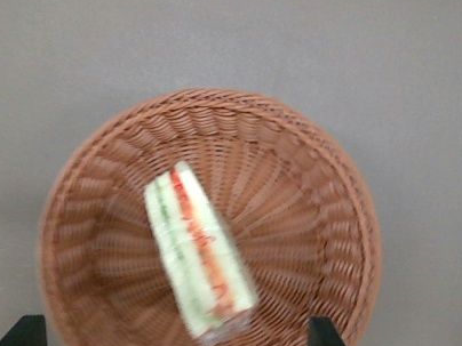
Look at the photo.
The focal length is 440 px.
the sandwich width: 2.1 in
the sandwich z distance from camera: 13.0 in
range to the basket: 16.4 in
